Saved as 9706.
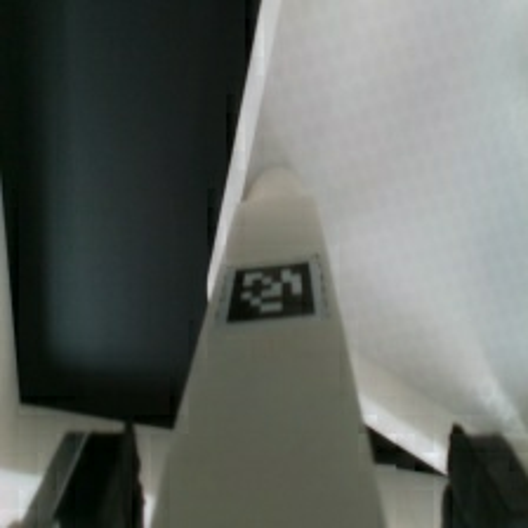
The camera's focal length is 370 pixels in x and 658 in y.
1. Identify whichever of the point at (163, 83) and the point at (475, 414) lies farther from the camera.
The point at (475, 414)
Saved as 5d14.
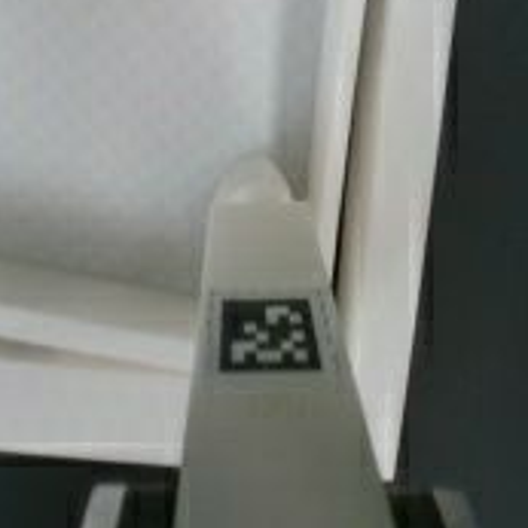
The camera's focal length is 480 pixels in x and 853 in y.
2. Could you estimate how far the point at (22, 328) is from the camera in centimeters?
~16.1cm
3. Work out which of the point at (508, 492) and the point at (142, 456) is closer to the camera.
The point at (142, 456)
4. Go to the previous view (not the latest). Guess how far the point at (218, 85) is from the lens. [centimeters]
~16.5cm
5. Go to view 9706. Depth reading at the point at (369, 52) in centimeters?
~16.0cm
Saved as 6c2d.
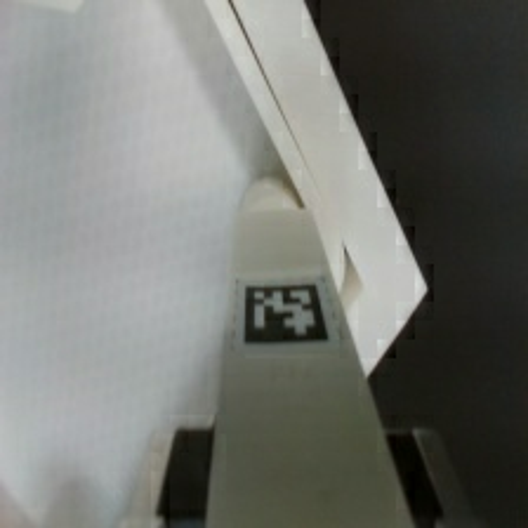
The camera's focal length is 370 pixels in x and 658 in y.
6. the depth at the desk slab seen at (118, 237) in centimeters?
~17.4cm
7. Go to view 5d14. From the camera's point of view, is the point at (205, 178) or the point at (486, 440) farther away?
The point at (486, 440)
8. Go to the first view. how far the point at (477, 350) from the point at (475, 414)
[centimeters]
~2.1cm
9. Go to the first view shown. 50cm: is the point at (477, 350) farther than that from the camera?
No
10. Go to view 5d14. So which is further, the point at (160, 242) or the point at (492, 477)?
The point at (492, 477)
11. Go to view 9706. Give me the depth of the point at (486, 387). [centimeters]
~19.0cm
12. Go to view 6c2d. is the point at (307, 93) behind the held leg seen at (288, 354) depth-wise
Yes
